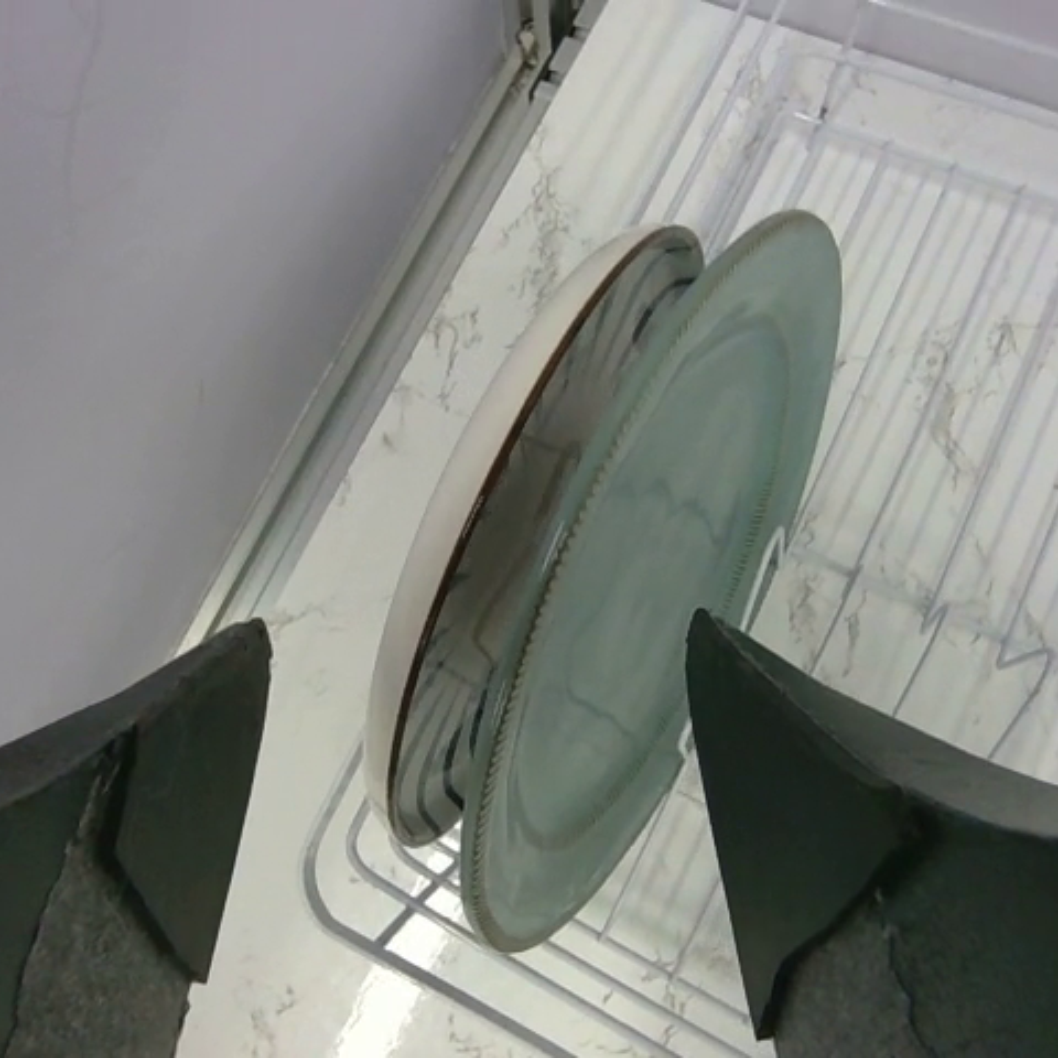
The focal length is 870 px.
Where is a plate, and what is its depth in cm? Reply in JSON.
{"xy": [695, 468], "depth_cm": 25.3}
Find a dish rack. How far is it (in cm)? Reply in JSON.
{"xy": [973, 578], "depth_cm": 35.9}
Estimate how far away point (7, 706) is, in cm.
34.5
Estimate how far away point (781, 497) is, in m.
0.322
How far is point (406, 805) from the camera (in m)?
0.227
